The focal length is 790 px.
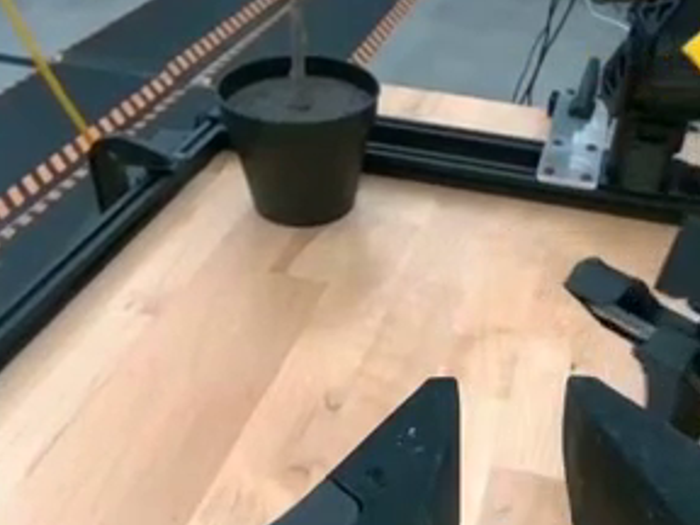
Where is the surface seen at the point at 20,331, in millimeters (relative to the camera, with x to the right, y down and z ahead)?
(-205, 44, 519)

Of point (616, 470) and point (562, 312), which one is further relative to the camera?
point (562, 312)

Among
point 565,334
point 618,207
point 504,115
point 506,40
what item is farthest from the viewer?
point 506,40

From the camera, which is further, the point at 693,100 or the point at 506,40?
the point at 506,40

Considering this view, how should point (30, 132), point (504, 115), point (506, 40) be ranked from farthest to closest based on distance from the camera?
point (506, 40) > point (30, 132) > point (504, 115)

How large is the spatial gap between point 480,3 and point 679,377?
3.420m

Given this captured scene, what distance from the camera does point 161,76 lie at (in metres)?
2.909

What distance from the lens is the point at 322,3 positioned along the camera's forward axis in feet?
11.423

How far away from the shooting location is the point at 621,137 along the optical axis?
0.611m

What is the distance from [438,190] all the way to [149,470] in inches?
13.47

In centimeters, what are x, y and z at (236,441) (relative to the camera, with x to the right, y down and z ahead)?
(-6.2, 10.1, 45.2)

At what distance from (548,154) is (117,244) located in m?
0.354

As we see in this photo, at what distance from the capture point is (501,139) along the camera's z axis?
2.298 feet

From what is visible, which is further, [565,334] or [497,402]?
[565,334]

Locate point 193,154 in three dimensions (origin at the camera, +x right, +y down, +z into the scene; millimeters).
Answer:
(-128, -90, 679)

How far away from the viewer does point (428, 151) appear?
686 millimetres

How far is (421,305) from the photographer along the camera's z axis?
545 millimetres

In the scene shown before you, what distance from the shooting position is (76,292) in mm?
563

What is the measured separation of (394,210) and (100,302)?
9.22 inches

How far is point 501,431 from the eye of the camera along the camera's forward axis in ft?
1.478

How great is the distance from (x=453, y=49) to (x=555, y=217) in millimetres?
2577

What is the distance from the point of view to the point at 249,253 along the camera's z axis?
0.597 metres

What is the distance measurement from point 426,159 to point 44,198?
1.829 metres
